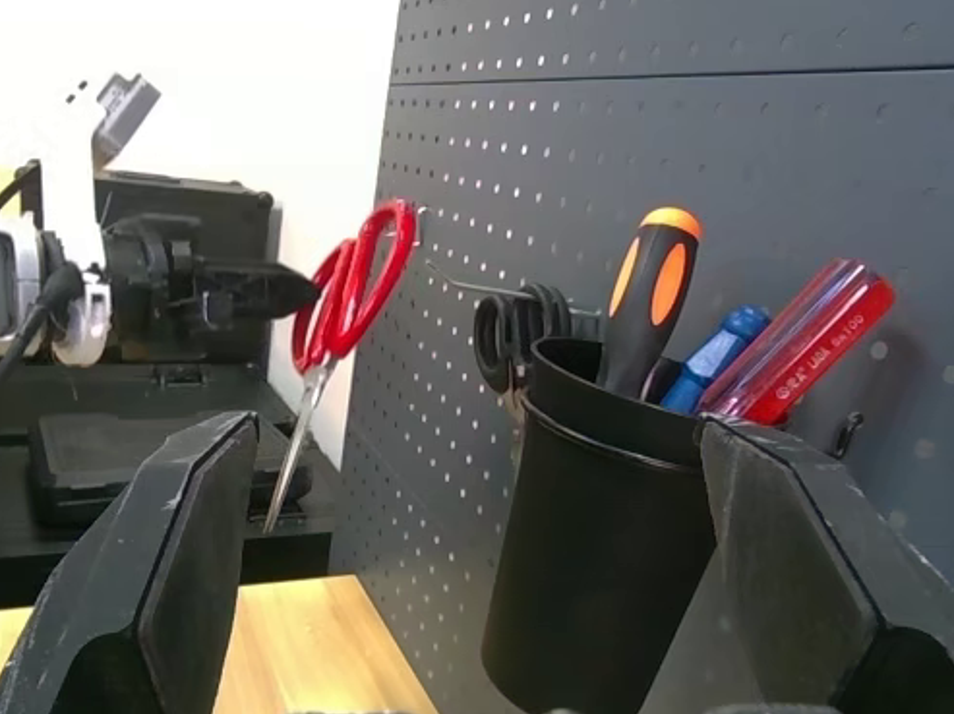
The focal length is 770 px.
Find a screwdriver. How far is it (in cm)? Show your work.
Location: (653, 279)
Edges: (613, 289), (679, 311)
Span in pixels = √((679 − 613)² + (311 − 289)²) = 70 px
Actual span ≈ 2.4 cm
Distance = focal length × actual span / span in pixels = 770 × 2.4 / 70 = 26.4 cm
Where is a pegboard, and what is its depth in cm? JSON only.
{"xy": [902, 163], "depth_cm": 24.4}
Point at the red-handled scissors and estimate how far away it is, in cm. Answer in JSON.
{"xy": [343, 314], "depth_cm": 34.9}
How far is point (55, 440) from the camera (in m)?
0.964
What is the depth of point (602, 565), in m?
0.235
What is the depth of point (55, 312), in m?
0.307
